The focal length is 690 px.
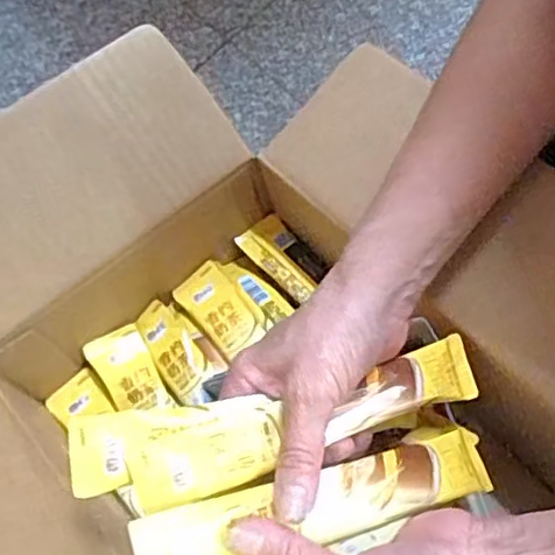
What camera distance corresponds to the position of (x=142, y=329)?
0.502 m

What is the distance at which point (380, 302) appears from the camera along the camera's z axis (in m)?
0.337

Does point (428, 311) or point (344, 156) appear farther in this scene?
point (344, 156)

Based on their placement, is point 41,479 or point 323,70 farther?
point 323,70

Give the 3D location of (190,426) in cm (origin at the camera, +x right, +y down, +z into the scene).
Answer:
(-3.9, 6.9, 33.8)

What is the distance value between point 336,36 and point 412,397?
31.62 inches

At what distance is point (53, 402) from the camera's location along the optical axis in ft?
1.657

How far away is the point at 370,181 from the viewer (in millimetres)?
429

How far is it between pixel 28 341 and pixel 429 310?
24.6cm

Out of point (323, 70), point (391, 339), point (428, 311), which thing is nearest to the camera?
point (391, 339)

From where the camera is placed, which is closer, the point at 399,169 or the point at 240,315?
the point at 399,169

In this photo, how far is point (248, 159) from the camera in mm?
465

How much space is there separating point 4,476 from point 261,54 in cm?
82.5

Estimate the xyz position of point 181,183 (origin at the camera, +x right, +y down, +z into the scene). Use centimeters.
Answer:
(-5.9, -6.1, 45.6)

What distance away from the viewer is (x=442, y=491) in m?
0.349

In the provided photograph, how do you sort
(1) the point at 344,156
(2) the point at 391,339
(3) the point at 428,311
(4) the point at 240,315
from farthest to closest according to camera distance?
(4) the point at 240,315, (1) the point at 344,156, (3) the point at 428,311, (2) the point at 391,339

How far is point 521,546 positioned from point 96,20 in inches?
41.22

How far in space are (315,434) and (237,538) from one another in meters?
0.054

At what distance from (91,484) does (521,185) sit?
26.5 centimetres

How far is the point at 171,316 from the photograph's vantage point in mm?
504

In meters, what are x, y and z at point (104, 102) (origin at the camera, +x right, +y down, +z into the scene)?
(-0.101, -0.106, 0.426)

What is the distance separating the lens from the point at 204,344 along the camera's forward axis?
1.643 feet

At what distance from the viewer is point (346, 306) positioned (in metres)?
0.333
